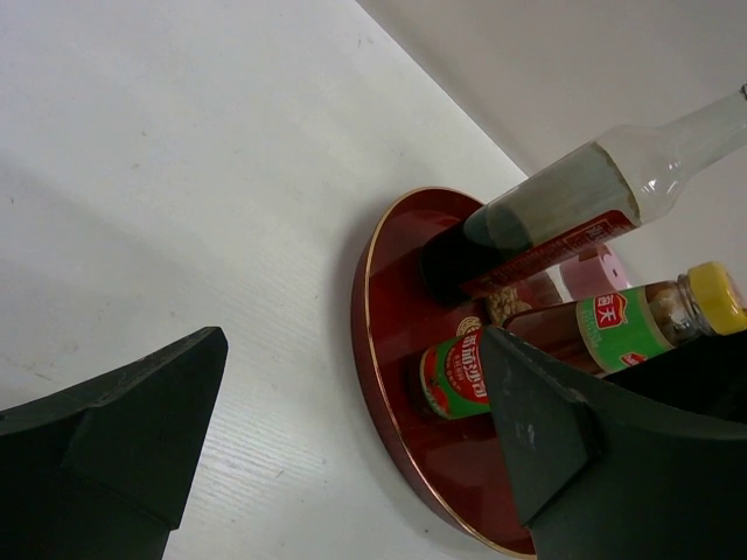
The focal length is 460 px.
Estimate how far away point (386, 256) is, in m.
0.356
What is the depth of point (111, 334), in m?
0.211
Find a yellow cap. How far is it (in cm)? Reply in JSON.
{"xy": [719, 300], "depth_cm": 19.5}
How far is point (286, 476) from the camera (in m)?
0.239
